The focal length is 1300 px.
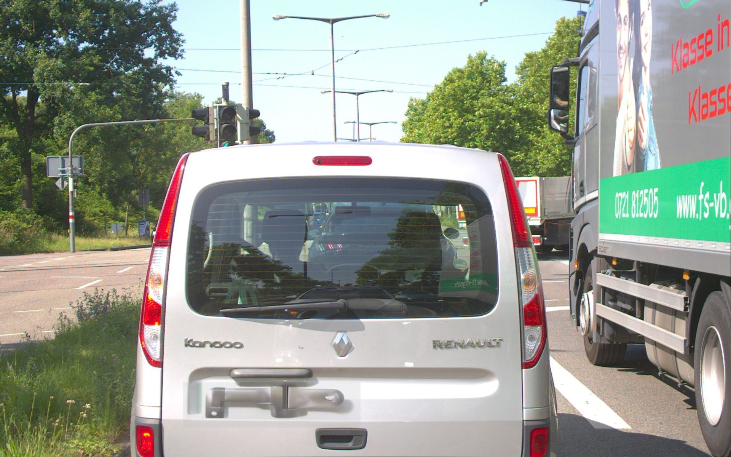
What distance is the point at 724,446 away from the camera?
24.8 ft

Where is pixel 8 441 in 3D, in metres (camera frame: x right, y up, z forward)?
(-1.86, -1.13, 6.84)

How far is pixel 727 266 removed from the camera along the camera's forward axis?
7.45 m

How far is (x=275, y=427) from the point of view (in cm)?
512

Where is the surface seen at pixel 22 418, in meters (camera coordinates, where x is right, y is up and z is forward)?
(-1.95, -1.11, 7.46)

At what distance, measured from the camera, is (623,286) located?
11.1 meters

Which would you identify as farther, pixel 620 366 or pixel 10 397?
pixel 620 366

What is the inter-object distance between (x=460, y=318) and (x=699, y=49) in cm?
392

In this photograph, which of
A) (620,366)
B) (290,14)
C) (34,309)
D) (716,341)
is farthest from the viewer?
(290,14)

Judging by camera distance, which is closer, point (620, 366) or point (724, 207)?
point (724, 207)

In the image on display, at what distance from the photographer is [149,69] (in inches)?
2942

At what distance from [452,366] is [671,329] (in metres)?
4.82

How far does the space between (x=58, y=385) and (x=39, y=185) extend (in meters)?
67.2

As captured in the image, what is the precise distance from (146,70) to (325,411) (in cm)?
7134

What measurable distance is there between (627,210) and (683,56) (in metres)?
2.22

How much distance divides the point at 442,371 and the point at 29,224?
177ft

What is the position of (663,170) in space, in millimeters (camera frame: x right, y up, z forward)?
(2150, 378, 9339)

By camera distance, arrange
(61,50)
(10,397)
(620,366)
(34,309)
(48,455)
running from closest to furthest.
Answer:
(48,455) < (10,397) < (620,366) < (34,309) < (61,50)

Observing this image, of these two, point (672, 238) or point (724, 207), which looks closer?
point (724, 207)

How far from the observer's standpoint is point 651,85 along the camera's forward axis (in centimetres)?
975

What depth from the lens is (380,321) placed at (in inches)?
195

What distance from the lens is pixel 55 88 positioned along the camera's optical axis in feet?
221

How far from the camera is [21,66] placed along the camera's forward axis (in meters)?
67.9
